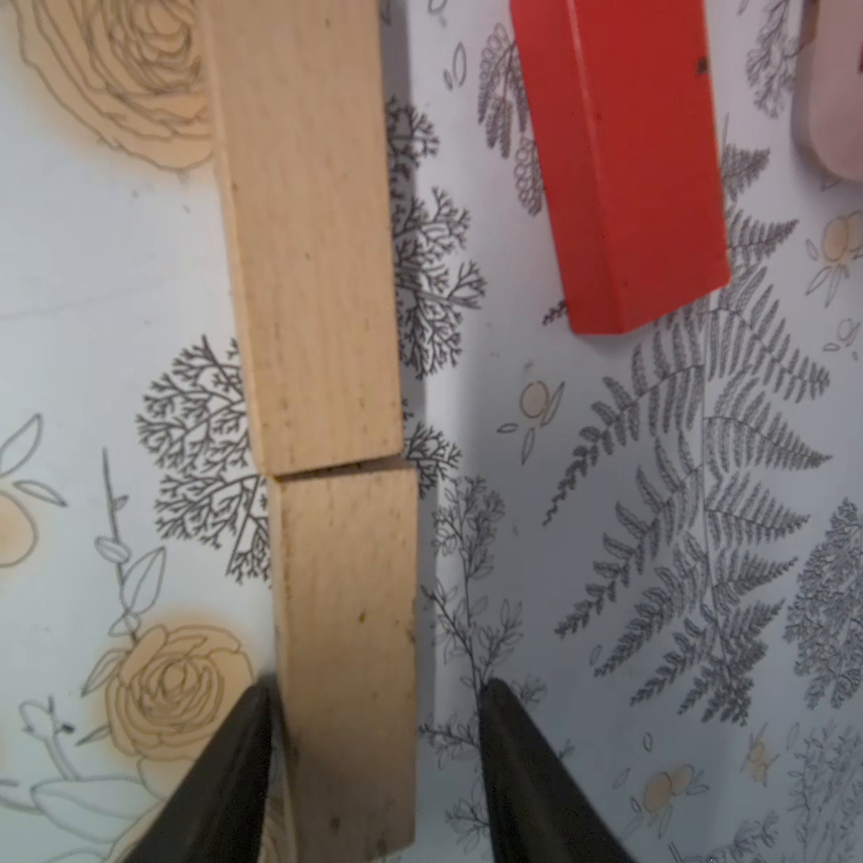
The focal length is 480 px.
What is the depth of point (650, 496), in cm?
12.8
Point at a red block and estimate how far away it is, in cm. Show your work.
Location: (622, 164)
Edge pixels: (541, 170), (718, 151)
Apparent size = sqrt((718 - 541)^2 + (170 - 151)^2) = 178 px
True size: about 3.5 cm
Distance = focal length * true size / apparent size = 480 * 3.5 / 178 = 9.4 cm
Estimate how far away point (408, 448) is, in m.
0.102
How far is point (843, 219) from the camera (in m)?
0.134
